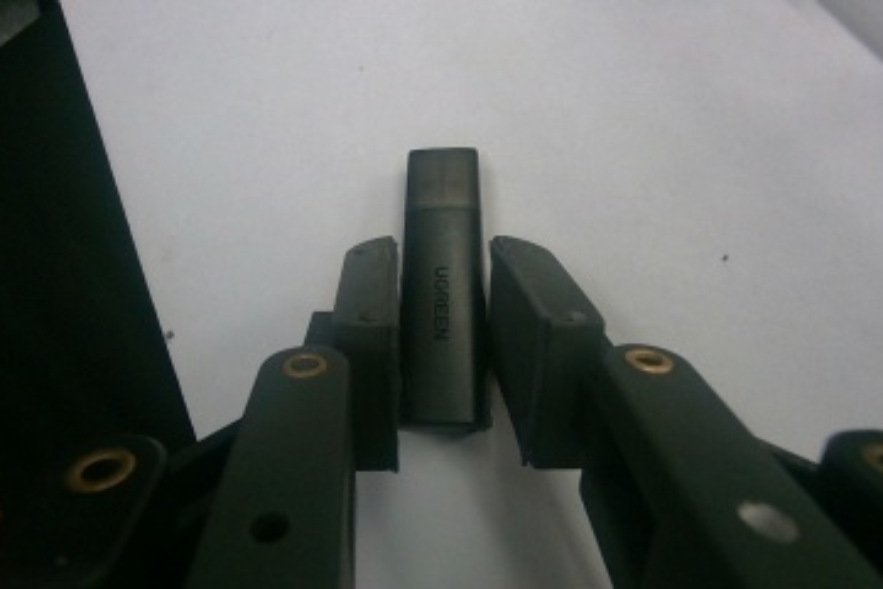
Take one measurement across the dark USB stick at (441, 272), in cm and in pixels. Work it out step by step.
True span ≈ 5.7 cm
Edge pixels: (438, 148), (445, 428)
Apparent span = √((445 - 438)² + (428 - 148)²) = 280 px
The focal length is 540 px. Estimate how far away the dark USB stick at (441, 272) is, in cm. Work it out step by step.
Depth = focal length · true span / apparent span = 540 · 5.7 / 280 = 11.0 cm
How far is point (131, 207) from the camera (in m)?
0.132
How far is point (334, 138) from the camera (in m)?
0.132
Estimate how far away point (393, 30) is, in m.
0.142
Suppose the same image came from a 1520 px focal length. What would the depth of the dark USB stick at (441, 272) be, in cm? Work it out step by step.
Depth = focal length · true span / apparent span = 1520 · 5.7 / 280 = 30.9 cm
